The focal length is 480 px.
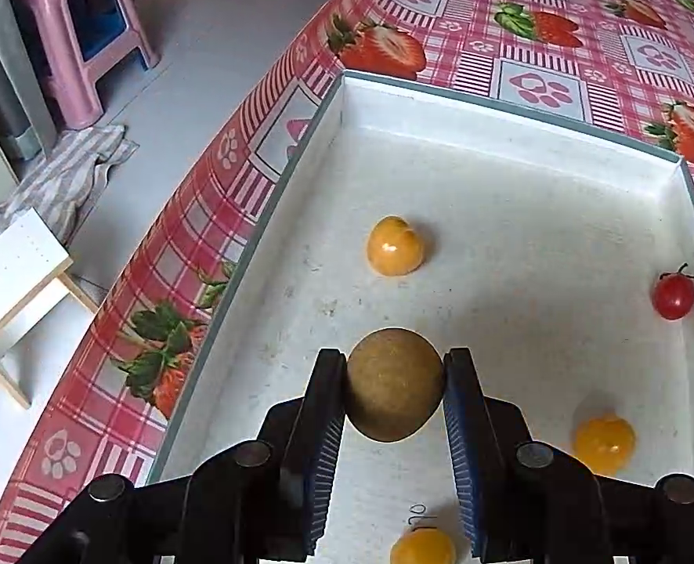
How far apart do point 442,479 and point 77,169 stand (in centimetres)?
119.8

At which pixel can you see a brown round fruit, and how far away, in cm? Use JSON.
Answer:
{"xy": [394, 384], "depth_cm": 10.8}

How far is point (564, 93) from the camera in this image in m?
0.315

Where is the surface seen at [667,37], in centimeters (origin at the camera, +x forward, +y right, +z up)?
(39.0, 34.5, 26.1)

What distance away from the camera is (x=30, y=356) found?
2.597 feet

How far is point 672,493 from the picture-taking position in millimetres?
62

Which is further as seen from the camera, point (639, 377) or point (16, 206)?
point (16, 206)

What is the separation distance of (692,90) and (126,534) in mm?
484

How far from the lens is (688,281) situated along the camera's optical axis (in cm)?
19.5

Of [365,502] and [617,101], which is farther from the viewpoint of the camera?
[617,101]

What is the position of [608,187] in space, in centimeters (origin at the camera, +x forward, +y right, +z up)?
(25.2, 15.4, 5.4)

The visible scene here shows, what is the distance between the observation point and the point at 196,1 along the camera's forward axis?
1586mm

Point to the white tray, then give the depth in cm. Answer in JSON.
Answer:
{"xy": [516, 142], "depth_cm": 25.5}

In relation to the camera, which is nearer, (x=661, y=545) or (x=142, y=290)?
(x=661, y=545)

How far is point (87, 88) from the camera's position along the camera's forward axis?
1.110 meters

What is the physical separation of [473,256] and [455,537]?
128 millimetres

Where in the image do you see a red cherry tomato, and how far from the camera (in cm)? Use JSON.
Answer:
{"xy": [673, 295], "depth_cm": 19.3}

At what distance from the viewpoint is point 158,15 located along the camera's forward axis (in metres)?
1.516

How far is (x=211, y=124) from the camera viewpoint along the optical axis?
116.6cm

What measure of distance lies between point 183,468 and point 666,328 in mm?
223
